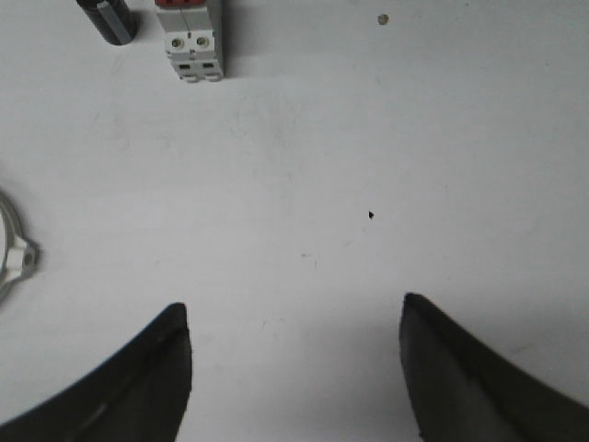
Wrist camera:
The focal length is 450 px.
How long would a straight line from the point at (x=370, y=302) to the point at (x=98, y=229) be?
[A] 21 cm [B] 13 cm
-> A
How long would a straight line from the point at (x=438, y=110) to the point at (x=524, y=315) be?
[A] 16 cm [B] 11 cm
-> A
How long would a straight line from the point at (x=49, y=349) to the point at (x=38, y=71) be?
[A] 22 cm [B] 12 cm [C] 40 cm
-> A
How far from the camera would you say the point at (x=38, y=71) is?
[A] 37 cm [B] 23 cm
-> A
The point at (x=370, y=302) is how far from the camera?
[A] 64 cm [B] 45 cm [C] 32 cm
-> C
